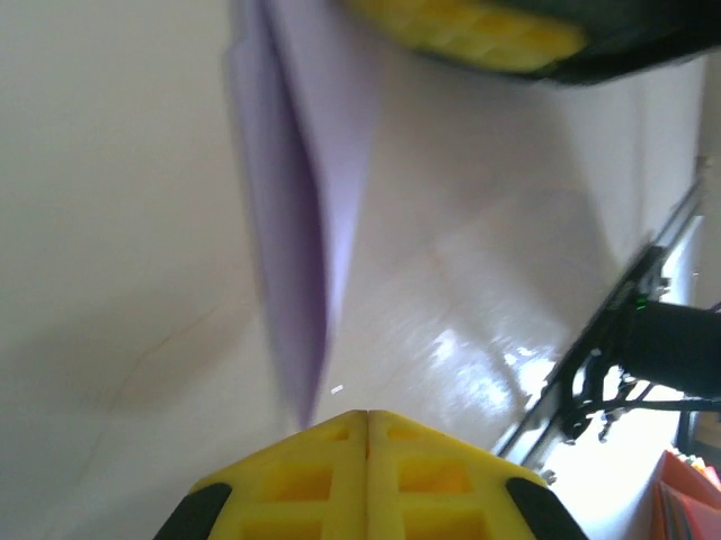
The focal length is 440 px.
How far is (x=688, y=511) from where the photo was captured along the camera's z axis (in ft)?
1.82

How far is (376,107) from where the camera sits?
0.433 ft

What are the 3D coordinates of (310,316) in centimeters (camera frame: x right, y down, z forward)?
(-1.5, 1.4, 12.8)

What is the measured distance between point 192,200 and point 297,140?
0.03 m

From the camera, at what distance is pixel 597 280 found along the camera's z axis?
0.30 metres

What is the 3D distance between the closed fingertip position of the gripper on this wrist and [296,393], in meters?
0.04

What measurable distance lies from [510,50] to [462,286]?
0.09 metres

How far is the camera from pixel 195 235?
0.328 ft

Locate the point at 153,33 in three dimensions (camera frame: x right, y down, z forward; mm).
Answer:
(-41, -47, 87)

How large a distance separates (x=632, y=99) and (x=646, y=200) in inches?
3.84

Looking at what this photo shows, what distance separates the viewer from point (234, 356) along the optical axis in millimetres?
112

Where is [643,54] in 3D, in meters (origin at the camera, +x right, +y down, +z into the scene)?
(0.069, -0.053, 0.107)

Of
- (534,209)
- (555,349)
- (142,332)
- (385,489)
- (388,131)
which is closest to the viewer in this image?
(385,489)

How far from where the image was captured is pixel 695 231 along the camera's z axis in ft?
1.71

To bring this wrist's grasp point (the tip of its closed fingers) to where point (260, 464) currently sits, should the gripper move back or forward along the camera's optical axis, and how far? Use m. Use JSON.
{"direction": "back", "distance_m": 0.024}

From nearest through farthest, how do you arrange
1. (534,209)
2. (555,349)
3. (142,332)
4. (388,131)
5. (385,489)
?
(385,489), (142,332), (388,131), (534,209), (555,349)

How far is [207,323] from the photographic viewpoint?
105mm

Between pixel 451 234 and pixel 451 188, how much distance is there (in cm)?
1.8

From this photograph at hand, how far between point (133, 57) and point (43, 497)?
89mm

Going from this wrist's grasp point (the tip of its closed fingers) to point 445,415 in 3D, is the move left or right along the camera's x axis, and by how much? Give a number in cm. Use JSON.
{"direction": "right", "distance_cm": 3.5}

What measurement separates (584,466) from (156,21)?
39.6cm

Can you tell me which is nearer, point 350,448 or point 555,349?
point 350,448

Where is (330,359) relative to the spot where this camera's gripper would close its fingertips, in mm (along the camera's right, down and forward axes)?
(-11, -7, 43)

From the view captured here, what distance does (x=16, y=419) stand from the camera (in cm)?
8.2

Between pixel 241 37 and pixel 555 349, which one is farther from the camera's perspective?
pixel 555 349

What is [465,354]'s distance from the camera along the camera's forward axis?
193 millimetres
